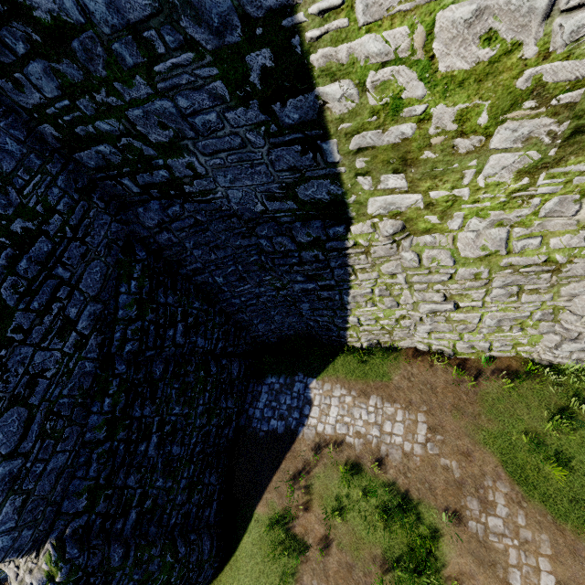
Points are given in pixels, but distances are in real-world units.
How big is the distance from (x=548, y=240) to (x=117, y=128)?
8.63 m

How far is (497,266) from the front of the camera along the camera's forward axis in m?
6.41

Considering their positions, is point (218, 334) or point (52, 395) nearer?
point (52, 395)

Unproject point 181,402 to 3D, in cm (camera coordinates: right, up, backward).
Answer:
(-344, -342, -907)

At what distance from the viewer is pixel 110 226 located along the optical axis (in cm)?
762

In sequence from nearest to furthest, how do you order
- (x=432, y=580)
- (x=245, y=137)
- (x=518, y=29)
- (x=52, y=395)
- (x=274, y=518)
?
(x=518, y=29) < (x=245, y=137) < (x=52, y=395) < (x=432, y=580) < (x=274, y=518)

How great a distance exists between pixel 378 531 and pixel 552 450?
5.25 metres

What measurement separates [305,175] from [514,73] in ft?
10.7

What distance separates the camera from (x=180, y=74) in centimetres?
442

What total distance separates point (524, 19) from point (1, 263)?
29.0 ft

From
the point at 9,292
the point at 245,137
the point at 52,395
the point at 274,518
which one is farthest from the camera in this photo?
the point at 274,518

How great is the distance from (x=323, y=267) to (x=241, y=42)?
501 cm

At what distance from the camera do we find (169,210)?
24.2ft

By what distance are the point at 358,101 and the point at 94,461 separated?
9.51m

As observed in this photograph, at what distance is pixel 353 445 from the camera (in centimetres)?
942

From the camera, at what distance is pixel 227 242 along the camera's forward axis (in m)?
8.12

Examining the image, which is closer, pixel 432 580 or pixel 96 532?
pixel 96 532

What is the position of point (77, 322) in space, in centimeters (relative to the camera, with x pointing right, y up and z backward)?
(-512, -71, -696)

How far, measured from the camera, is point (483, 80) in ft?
12.1

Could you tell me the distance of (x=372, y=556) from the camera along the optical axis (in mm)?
8352

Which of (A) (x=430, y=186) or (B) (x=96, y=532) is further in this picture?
(B) (x=96, y=532)

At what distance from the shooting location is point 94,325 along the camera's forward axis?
7.33 meters

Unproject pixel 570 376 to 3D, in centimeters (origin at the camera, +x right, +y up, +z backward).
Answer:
(787, -236, -827)
